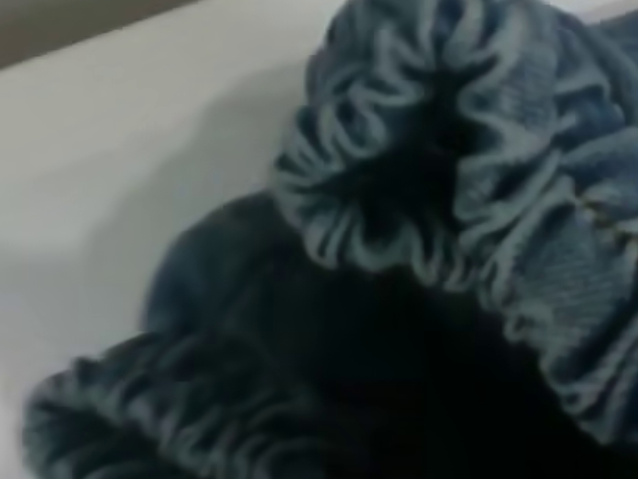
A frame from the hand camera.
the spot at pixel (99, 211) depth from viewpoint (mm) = 312
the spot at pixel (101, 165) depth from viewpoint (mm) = 316
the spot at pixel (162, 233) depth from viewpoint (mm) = 314
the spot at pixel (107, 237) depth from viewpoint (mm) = 311
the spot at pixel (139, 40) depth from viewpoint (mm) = 331
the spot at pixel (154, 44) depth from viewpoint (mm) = 331
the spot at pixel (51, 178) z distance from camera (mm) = 311
